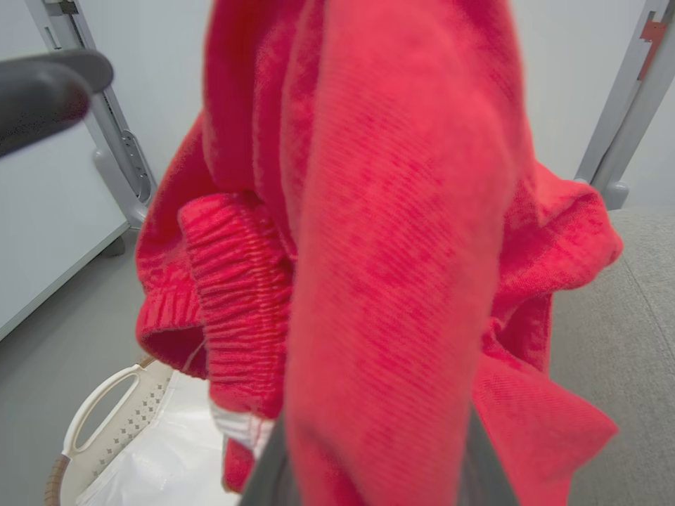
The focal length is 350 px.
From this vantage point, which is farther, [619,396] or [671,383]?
[619,396]

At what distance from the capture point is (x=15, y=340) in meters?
0.70

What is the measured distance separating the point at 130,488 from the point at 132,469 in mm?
22

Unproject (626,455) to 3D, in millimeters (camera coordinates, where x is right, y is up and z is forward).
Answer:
(206, -145, 225)

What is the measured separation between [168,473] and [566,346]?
0.49 metres

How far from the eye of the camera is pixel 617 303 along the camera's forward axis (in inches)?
11.55

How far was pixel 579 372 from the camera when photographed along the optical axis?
298 mm

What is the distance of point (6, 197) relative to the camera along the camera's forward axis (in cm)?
58.5

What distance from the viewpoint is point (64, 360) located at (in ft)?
2.16

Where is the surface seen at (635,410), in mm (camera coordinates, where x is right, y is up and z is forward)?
(221, -117, 234)

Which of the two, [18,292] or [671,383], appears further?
[18,292]

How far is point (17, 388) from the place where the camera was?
0.62m

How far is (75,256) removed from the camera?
718 mm

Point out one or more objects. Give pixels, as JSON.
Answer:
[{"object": "clothing", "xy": [373, 211]}, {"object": "basket", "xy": [107, 414]}]

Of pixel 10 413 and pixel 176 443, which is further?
pixel 10 413

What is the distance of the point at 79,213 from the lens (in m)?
0.71

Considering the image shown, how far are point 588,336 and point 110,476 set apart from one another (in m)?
0.55

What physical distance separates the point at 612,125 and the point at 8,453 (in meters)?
1.09
